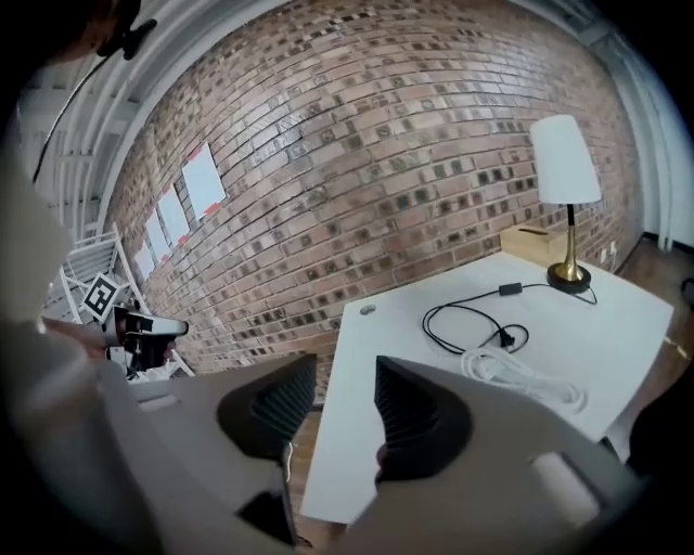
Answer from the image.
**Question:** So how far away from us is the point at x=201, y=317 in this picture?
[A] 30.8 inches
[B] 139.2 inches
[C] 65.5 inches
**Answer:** [A]

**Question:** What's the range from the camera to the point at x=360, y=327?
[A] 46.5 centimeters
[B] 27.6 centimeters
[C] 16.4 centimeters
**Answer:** [A]

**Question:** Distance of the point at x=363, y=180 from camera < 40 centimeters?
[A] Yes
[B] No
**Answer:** [B]

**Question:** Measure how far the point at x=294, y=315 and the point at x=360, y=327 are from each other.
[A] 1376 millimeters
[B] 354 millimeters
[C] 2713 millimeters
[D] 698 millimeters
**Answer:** [B]

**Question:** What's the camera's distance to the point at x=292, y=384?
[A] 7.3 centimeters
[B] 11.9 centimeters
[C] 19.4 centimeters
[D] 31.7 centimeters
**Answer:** [A]

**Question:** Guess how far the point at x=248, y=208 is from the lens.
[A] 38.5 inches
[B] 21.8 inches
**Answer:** [B]

